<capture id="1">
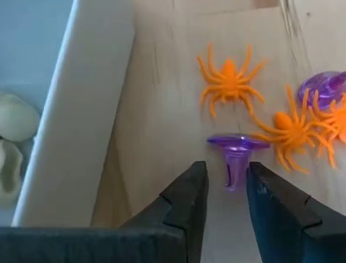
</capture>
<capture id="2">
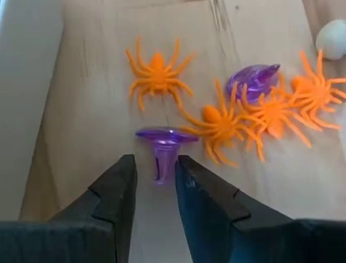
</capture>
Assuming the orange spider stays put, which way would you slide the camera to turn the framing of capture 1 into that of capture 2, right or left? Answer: Right
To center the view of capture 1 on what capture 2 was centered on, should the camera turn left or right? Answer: Right
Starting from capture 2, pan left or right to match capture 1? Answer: Left
